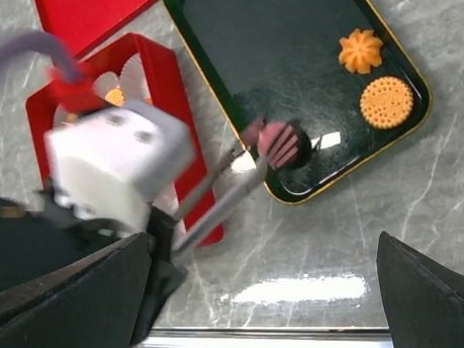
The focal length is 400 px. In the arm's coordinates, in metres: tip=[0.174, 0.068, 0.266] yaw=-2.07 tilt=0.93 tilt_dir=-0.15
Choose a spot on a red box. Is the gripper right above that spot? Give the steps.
Red box: pixel (161, 68)
Where the gripper would land: (383, 207)
Error right in the picture ~ -0.240 m
Error up in the picture ~ 0.155 m
Picture right, in the arm's axes = (cos(yaw), sin(yaw)) = (cos(-2.07), sin(-2.07)) = (-0.479, -0.878)
Picture up, in the arm's axes = (-sin(yaw), cos(yaw)) = (0.878, -0.479)
Move = error right * picture right + error up * picture up = -0.240 * (-0.479, -0.878) + 0.155 * (0.878, -0.479) = (0.251, 0.136) m
New position = tip + move = (0.174, 0.068) + (0.251, 0.136) = (0.425, 0.204) m
Length of the move = sqrt(0.251**2 + 0.136**2) = 0.285 m
Lined up (within 0.02 m)? 0.285 >= 0.02, so no
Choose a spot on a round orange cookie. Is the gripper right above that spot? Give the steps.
Round orange cookie: pixel (386, 102)
Where the gripper would land: (383, 207)
Error right in the picture ~ 0.005 m
Error up in the picture ~ 0.099 m
Picture right, in the arm's axes = (cos(yaw), sin(yaw)) = (cos(-2.07), sin(-2.07)) = (-0.479, -0.878)
Picture up, in the arm's axes = (-sin(yaw), cos(yaw)) = (0.878, -0.479)
Move = error right * picture right + error up * picture up = 0.005 * (-0.479, -0.878) + 0.099 * (0.878, -0.479) = (0.085, -0.052) m
New position = tip + move = (0.174, 0.068) + (0.085, -0.052) = (0.259, 0.016) m
Length of the move = sqrt(0.085**2 + (-0.052)**2) = 0.100 m
Lined up (within 0.02 m)? 0.100 >= 0.02, so no
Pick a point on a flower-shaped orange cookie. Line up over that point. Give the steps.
Flower-shaped orange cookie: pixel (361, 51)
Where the gripper would land: (383, 207)
Error right in the picture ~ -0.018 m
Error up in the picture ~ 0.150 m
Picture right, in the arm's axes = (cos(yaw), sin(yaw)) = (cos(-2.07), sin(-2.07)) = (-0.479, -0.878)
Picture up, in the arm's axes = (-sin(yaw), cos(yaw)) = (0.878, -0.479)
Move = error right * picture right + error up * picture up = -0.018 * (-0.479, -0.878) + 0.150 * (0.878, -0.479) = (0.140, -0.056) m
New position = tip + move = (0.174, 0.068) + (0.140, -0.056) = (0.314, 0.012) m
Length of the move = sqrt(0.140**2 + (-0.056)**2) = 0.151 m
Lined up already (within 0.02 m)? 0.151 >= 0.02, so no
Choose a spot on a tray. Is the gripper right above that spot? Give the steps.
Tray: pixel (247, 35)
Where the gripper would land: (383, 207)
Error right in the picture ~ -0.147 m
Error up in the picture ~ 0.189 m
Picture right, in the arm's axes = (cos(yaw), sin(yaw)) = (cos(-2.07), sin(-2.07)) = (-0.479, -0.878)
Picture up, in the arm's axes = (-sin(yaw), cos(yaw)) = (0.878, -0.479)
Move = error right * picture right + error up * picture up = -0.147 * (-0.479, -0.878) + 0.189 * (0.878, -0.479) = (0.236, 0.039) m
New position = tip + move = (0.174, 0.068) + (0.236, 0.039) = (0.410, 0.107) m
Length of the move = sqrt(0.236**2 + 0.039**2) = 0.239 m
Lined up (within 0.02 m)? 0.239 >= 0.02, so no
